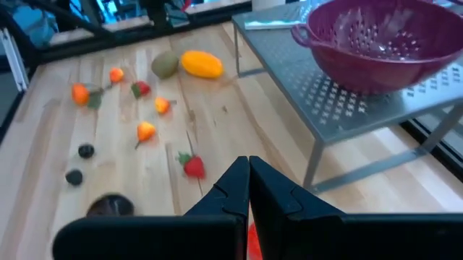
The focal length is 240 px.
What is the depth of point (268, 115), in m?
0.454
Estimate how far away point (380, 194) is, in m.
0.332
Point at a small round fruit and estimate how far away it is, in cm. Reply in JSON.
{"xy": [85, 148], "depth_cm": 41.8}
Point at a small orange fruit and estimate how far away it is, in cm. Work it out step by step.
Pixel: (81, 93)
Edge pixels: (80, 83), (80, 105)
Size in pixels = 105 - 83 = 22 px
True size ≈ 4.7 cm
Depth = focal length × true size / size in pixels = 240 × 4.7 / 22 = 51.3 cm
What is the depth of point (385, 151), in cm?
37.7
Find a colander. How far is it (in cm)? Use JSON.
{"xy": [383, 42], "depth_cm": 29.4}
